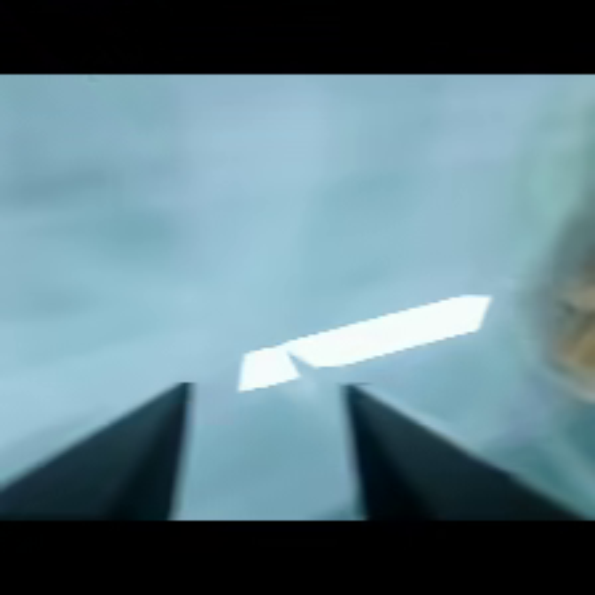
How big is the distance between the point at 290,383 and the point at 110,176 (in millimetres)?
111

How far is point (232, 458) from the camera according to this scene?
0.247 m

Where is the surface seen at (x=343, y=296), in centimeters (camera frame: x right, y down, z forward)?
(2.5, -0.4, 23.5)

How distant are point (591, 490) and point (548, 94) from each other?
353 mm

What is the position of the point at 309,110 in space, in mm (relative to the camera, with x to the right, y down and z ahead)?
(9, -58, 186)

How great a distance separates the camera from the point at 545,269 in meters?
0.294

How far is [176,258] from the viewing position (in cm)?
19.1

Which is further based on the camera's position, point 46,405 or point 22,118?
point 46,405

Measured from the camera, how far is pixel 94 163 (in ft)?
0.536

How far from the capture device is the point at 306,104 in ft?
0.606

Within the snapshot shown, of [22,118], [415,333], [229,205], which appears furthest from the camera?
[415,333]

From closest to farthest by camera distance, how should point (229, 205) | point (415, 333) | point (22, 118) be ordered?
point (22, 118), point (229, 205), point (415, 333)

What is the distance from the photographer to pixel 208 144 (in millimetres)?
176

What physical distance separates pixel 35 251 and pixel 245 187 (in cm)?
6.2

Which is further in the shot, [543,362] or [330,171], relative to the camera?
[543,362]

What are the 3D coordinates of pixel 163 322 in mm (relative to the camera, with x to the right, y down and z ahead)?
(-36, 5, 200)

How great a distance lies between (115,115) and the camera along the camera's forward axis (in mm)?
159

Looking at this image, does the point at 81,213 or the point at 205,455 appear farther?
the point at 205,455

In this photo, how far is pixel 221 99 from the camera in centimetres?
17.1

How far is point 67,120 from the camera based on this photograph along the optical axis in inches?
6.08

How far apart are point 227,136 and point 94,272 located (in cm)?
5.3

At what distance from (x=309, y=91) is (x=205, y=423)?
0.120 meters

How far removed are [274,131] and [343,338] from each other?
93 millimetres
